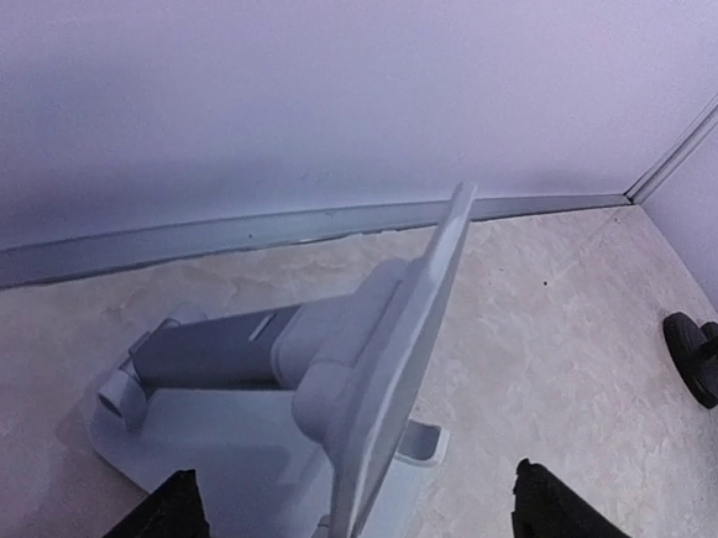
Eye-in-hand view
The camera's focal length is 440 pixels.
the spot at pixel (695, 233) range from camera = 61 centimeters
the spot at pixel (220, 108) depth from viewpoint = 17 centimeters
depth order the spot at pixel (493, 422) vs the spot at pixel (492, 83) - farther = the spot at pixel (492, 83)
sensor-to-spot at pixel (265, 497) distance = 13 centimeters
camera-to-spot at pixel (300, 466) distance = 14 centimeters
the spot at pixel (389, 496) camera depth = 14 centimeters
